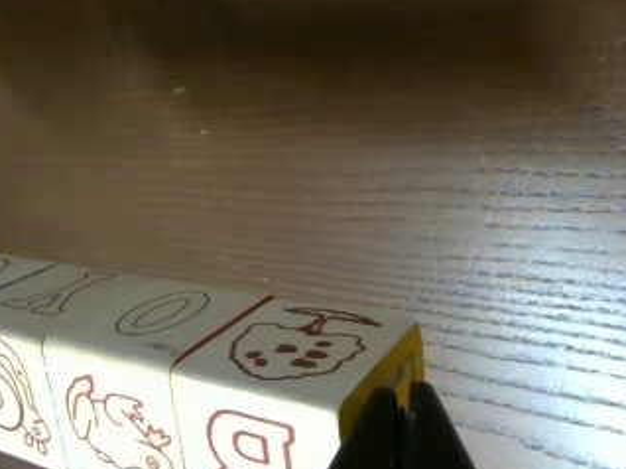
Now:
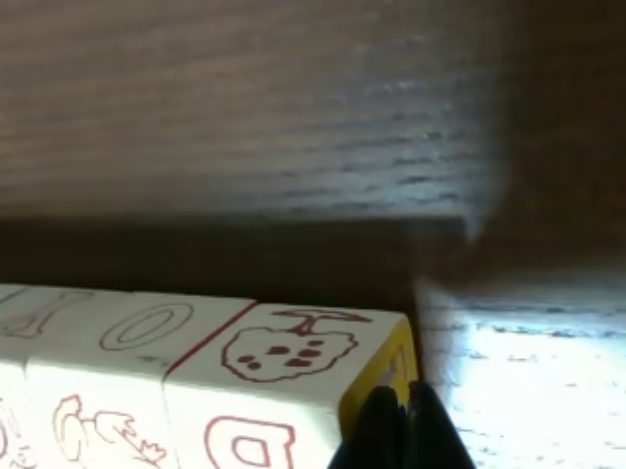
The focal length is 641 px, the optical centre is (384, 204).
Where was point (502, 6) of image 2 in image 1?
out of view
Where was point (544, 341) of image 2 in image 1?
out of view
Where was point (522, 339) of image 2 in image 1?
out of view
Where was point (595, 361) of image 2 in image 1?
out of view
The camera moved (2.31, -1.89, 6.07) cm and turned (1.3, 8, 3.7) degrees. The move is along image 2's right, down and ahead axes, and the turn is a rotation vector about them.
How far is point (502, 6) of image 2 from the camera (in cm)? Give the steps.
Match in image 1: out of view, so can't triangulate
Depth ≈ 9.6 cm
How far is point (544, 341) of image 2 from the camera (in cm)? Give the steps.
Match in image 1: out of view, so can't triangulate
Depth ≈ 10.8 cm
